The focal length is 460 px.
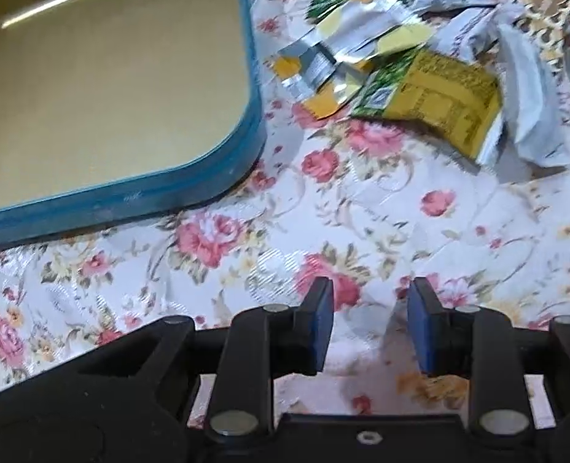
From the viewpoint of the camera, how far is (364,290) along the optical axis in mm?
181

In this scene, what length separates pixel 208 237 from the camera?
199 millimetres

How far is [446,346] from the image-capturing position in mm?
95

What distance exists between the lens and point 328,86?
21.8cm

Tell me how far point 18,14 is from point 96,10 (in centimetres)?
8.5

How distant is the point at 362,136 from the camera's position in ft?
0.68

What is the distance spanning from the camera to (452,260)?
179mm

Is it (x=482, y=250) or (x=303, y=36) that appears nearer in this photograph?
(x=482, y=250)

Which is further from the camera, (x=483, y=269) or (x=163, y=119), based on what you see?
(x=163, y=119)

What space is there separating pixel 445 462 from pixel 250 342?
0.05 metres

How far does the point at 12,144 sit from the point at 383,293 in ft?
0.76

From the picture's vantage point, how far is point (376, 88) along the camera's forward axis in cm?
21.0

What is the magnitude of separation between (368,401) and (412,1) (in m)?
0.21

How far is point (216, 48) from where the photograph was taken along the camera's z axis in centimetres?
24.3

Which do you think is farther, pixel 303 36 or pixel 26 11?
pixel 26 11

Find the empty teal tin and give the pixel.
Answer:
(243, 39)

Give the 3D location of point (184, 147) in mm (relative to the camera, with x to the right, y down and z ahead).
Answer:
(-50, -40, 220)

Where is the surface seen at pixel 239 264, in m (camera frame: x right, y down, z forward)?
(-0.019, 0.014, 0.193)
